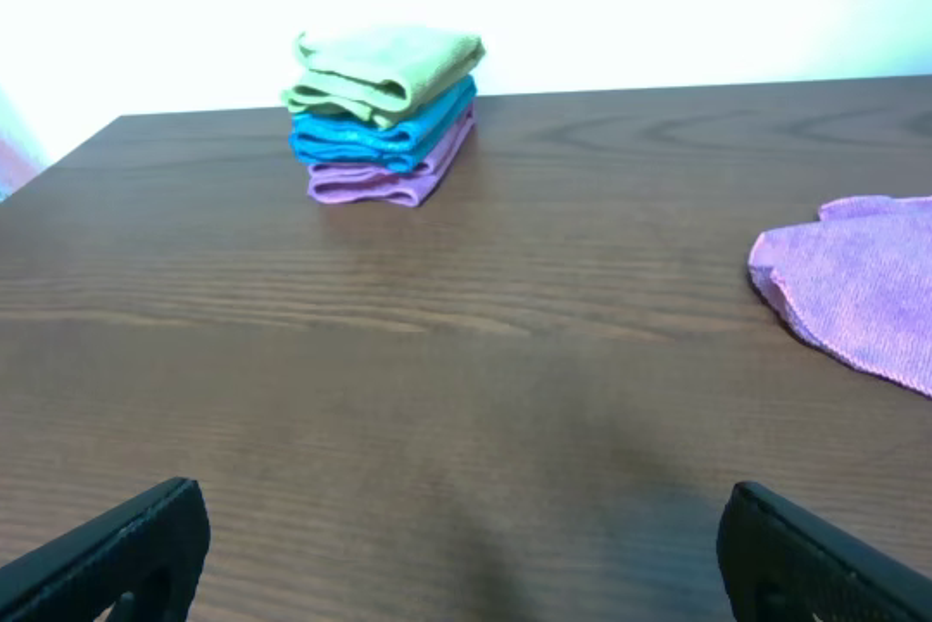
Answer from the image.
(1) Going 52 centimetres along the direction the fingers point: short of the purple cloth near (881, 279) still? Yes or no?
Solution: No
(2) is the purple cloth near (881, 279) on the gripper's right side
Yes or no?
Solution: Yes
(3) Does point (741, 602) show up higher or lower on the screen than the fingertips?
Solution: Lower
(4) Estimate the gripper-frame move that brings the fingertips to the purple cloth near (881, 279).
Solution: Right 23.1 centimetres, down 4.5 centimetres, forward 20.9 centimetres
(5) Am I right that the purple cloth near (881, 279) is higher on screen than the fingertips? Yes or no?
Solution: Yes
